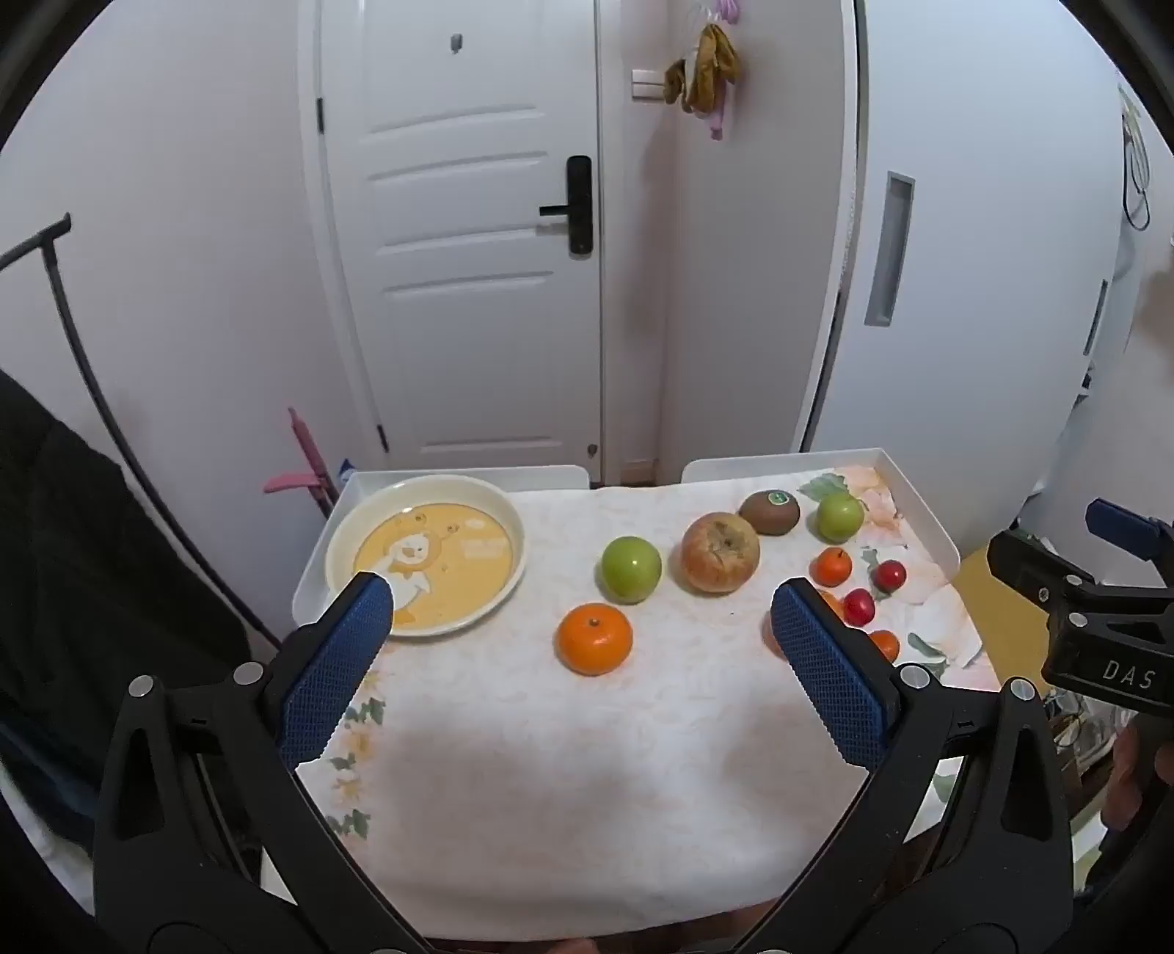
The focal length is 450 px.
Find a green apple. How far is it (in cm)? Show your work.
Location: (629, 564)
Endpoints: (630, 536), (630, 603)
Apparent size = 603 - 536 = 67 px
True size ≈ 5.7 cm
Distance from the camera = focal length × true size / apparent size = 450 × 5.7 / 67 = 38.3 cm
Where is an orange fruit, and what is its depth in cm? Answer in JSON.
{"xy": [593, 641], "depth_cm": 30.6}
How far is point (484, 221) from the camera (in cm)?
107.5
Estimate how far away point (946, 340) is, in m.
0.48
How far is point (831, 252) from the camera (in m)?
0.42
